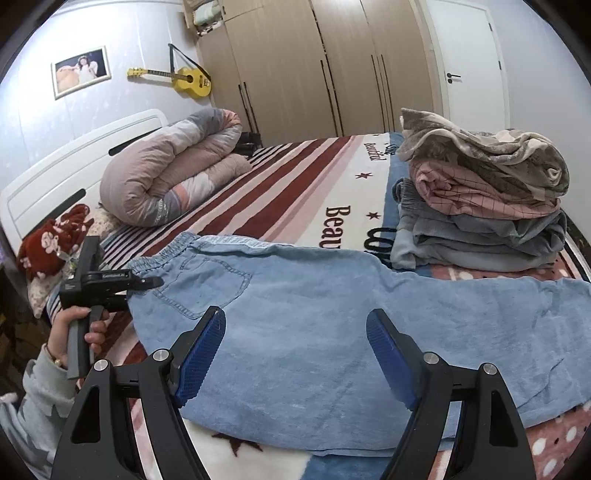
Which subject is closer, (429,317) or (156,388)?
(156,388)

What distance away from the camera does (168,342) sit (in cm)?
21.9

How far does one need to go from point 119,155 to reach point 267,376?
1024mm

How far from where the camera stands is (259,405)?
0.491ft

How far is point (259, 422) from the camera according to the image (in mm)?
139

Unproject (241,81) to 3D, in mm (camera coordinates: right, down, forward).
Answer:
(-492, -1617, 1685)

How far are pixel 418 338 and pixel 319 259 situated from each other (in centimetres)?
16.0

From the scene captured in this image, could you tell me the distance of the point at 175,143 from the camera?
64.4cm

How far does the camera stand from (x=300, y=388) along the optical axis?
0.162 meters

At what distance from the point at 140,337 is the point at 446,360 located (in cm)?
33.7

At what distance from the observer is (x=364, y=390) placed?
0.155m

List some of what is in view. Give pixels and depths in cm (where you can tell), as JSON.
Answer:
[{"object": "white headboard", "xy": [54, 176]}, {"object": "red plush toy", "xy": [51, 240]}, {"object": "rolled quilt", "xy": [174, 173], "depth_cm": 69.8}]

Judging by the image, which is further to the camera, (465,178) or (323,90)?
(323,90)

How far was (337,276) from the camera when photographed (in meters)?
0.267

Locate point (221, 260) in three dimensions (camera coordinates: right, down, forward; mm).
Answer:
(-114, 15, 346)

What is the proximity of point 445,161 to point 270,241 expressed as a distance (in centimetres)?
30.6

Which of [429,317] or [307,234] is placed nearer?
[429,317]

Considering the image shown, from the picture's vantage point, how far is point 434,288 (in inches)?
8.42
